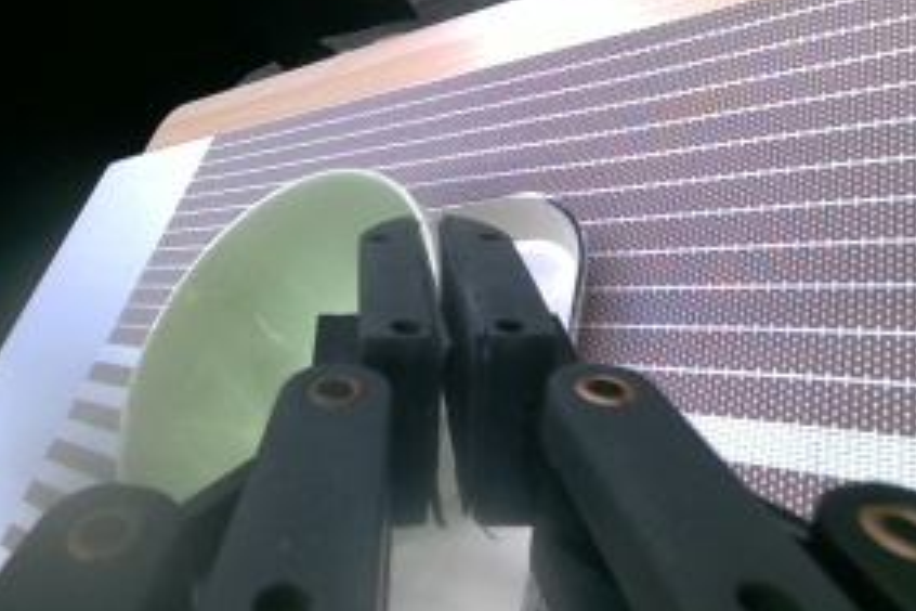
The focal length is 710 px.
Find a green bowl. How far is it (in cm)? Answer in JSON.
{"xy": [274, 274], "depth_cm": 24.9}
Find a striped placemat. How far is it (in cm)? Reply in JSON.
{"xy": [790, 144], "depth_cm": 20.7}
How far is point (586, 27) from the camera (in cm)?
30.9
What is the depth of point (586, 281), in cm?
22.5
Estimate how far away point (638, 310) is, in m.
0.21
